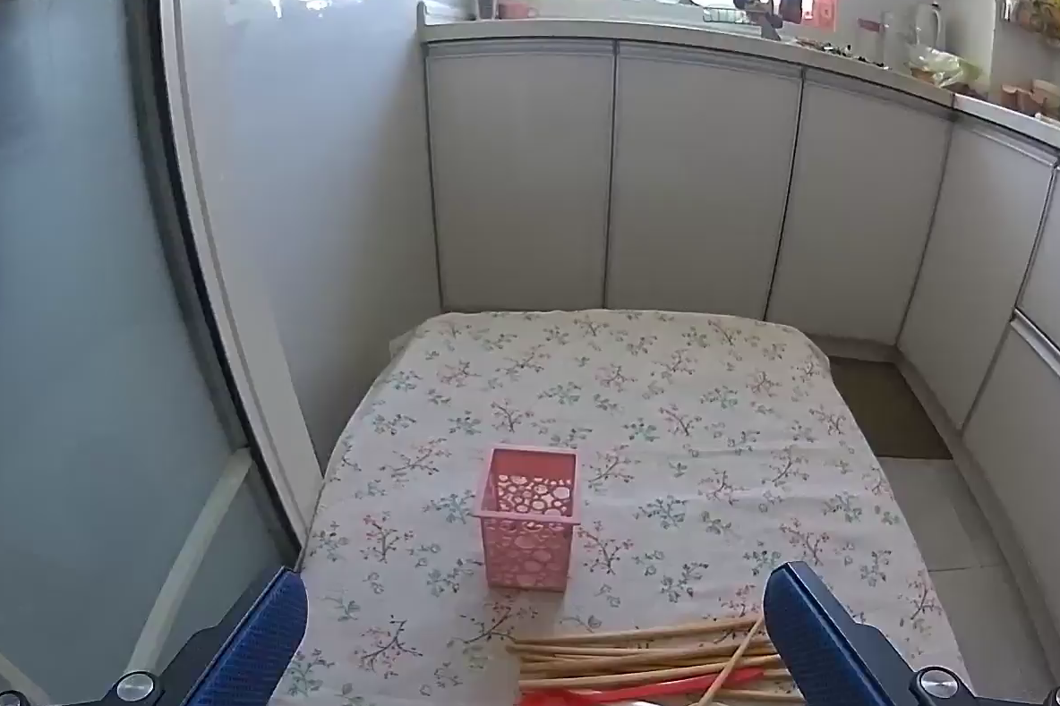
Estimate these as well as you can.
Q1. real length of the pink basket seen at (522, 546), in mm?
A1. It's about 119mm long.

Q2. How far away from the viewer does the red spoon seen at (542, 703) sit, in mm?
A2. I'd estimate 364mm.

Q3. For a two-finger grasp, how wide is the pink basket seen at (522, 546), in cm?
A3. The pink basket seen at (522, 546): about 7.3cm.

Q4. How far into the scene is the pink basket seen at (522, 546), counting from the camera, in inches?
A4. Around 16.5in.

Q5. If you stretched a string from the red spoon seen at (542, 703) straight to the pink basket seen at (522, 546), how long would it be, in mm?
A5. Approximately 124mm.

